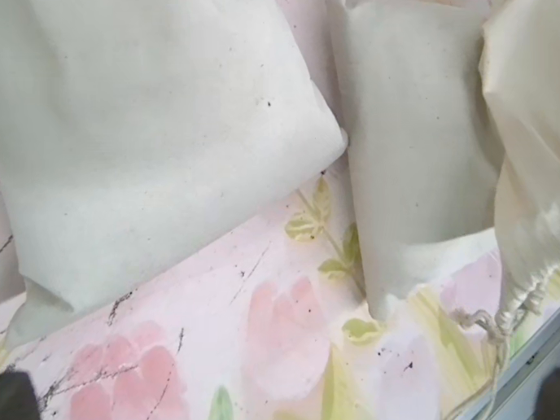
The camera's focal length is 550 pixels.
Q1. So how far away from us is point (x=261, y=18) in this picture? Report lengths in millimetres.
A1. 234 mm.

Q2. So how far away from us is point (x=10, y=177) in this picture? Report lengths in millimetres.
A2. 218 mm.

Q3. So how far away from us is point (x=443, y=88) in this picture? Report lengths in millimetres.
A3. 300 mm.

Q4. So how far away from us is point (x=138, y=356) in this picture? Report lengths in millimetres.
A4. 302 mm.

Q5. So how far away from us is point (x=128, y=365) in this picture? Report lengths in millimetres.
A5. 299 mm.

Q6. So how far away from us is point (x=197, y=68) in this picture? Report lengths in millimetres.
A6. 208 mm.

